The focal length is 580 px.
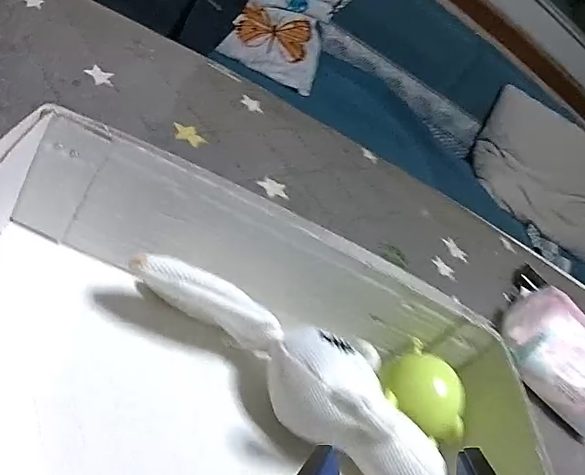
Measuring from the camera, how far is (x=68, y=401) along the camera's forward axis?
0.218m

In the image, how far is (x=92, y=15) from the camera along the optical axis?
0.459 meters

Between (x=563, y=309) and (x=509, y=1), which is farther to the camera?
(x=509, y=1)

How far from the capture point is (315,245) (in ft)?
0.925

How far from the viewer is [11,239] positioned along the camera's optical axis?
25.7 cm

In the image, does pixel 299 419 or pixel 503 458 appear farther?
pixel 503 458

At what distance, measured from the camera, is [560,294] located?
454 mm

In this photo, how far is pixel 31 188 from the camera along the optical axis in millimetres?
251

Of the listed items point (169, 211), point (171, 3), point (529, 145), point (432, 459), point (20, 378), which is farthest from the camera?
point (529, 145)

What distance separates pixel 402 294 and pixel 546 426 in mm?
223

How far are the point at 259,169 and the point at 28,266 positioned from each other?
0.218 metres

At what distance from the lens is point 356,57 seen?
1.802 meters

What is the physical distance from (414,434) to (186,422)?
104 millimetres

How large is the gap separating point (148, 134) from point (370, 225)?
197mm

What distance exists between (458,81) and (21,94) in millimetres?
1795

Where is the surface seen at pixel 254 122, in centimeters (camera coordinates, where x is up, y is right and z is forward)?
(9.9, -3.4, 48.4)

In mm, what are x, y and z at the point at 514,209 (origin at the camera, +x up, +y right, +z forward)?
(108, 755, 1865)

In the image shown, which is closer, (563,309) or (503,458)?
(503,458)

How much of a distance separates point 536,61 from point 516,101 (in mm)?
473

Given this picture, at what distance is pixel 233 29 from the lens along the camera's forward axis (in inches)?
49.52

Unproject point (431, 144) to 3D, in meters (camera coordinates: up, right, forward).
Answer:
(0.314, 0.448, 1.840)

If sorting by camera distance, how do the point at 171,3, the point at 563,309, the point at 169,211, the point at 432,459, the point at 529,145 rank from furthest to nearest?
the point at 529,145, the point at 171,3, the point at 563,309, the point at 169,211, the point at 432,459

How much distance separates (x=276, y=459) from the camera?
0.253m
